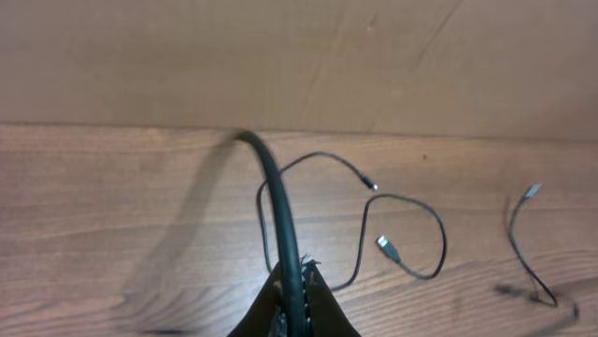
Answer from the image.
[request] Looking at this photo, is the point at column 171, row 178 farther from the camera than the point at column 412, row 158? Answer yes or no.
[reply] no
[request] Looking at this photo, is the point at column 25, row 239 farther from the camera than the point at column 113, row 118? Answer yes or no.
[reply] no
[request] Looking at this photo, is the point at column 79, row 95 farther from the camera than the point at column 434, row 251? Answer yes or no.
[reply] no
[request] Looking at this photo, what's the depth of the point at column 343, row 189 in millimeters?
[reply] 525mm
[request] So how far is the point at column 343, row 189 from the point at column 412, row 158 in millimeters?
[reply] 171mm
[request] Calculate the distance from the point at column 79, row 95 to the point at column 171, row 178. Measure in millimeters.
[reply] 167mm
